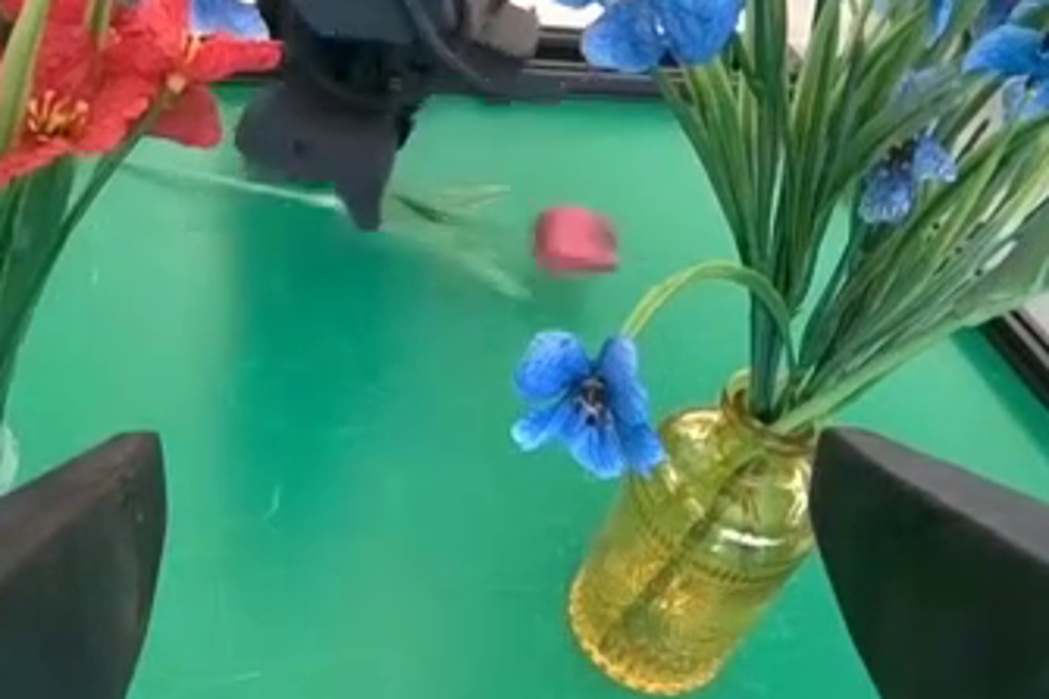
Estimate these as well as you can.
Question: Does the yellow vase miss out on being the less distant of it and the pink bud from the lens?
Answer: no

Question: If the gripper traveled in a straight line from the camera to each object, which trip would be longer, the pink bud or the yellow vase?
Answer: the pink bud

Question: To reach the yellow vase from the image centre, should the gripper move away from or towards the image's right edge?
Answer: towards

